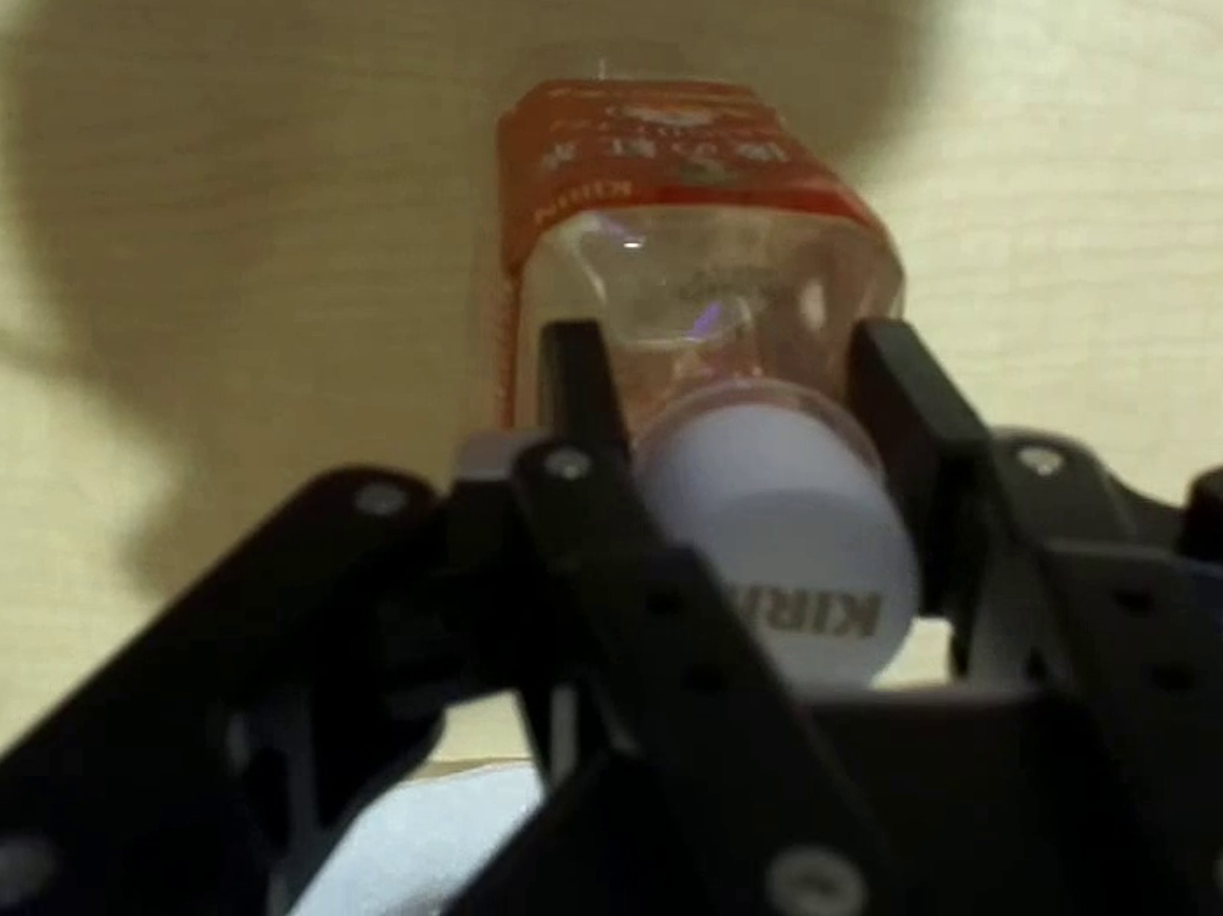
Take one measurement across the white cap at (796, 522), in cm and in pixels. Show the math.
Actual size ≈ 3.6 cm
Endpoints: (692, 396), (899, 647)
Apparent size = sqrt((899 - 692)^2 + (647 - 396)^2) = 325 px
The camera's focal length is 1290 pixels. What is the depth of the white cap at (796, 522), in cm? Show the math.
Depth = focal length * actual size / apparent size = 1290 * 3.6 / 325 = 14.3 cm
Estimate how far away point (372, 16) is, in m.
0.334
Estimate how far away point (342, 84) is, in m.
0.341
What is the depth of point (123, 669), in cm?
9.7
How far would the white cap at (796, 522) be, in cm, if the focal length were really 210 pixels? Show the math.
Depth = focal length * actual size / apparent size = 210 * 3.6 / 325 = 2.3 cm
